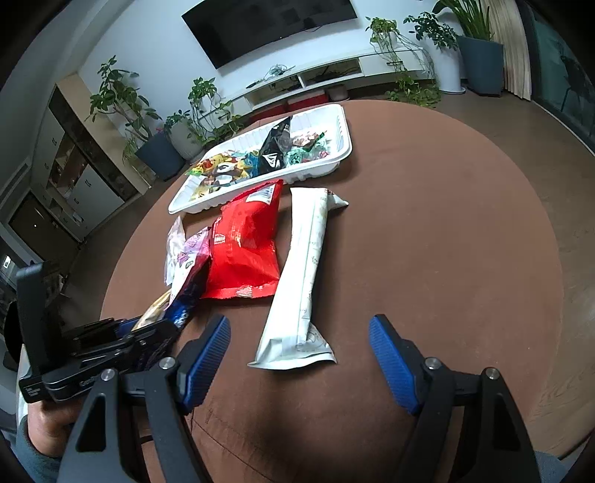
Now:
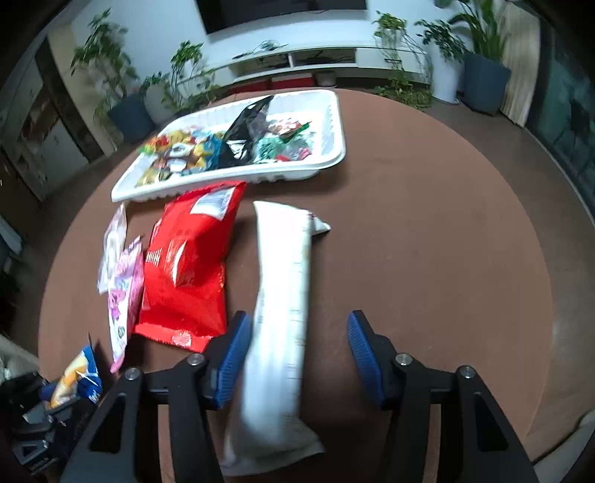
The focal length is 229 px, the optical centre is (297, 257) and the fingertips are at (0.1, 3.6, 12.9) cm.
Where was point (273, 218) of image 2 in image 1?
[302, 197]
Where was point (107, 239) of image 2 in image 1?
[170, 243]
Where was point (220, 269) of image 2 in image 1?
[271, 242]
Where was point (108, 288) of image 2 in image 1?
[176, 275]
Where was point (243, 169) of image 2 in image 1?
[279, 171]
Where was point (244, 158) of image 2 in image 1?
[278, 166]
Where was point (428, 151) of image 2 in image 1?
[424, 136]
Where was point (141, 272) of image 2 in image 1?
[208, 249]
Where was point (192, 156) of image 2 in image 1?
[236, 170]
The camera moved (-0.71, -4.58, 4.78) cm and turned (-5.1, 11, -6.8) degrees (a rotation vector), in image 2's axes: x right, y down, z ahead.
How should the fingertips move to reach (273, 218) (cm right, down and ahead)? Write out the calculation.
In image 1: (302, 197)
Lens distortion: small
With the camera's turn undone = (302, 197) rotated by (5.1, -11, 6.8) degrees = (266, 172)
Parallax in y = 172 − 218 = -46 px
Pixels from centre = 172 − 257 = -85 px
Depth = (focal length × move down − pixels from centre × move ahead) ÷ parallax = (229 × (-4.58) − (-85) × 4.78) ÷ (-46) = (-1048.82 − (-406.3)) ÷ (-46) = -642.52 ÷ (-46) = 14.0 cm
Right of the camera = (x − centre x) × depth ÷ focal length = (273 − 297) × 14.0 ÷ 229 = -1.5 cm
Down from the camera = (y − centre y) × depth ÷ focal length = (218 − 257) × 14.0 ÷ 229 = -2.4 cm
Offset = (right, down, depth) − fingertips = (-1.5, -2.4, 14.0) − (0.1, 3.6, 12.9) = (-1.6, -6.0, 1.1) cm
Between the fingers? no
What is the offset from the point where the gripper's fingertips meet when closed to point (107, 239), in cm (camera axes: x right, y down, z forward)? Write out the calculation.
In image 1: (170, 243)
Lens distortion: significant, but it mostly cancels in the depth
With the camera's turn undone = (170, 243) rotated by (5.1, -11, 6.8) degrees = (107, 199)
Parallax in y = 199 − 239 = -40 px
Pixels from centre = 199 − 257 = -58 px
Depth = (focal length × move down − pixels from centre × move ahead) ÷ parallax = (229 × (-4.58) − (-58) × 4.78) ÷ (-40) = (-1048.82 − (-277.24)) ÷ (-40) = -771.58 ÷ (-40) = 19.3 cm
Right of the camera ≈ -21.6 cm
Down from the camera ≈ -2.0 cm
Offset = (right, down, depth) − fingertips = (-21.6, -2.0, 19.3) − (0.1, 3.6, 12.9) = (-21.7, -5.6, 6.4) cm
Between the fingers? no
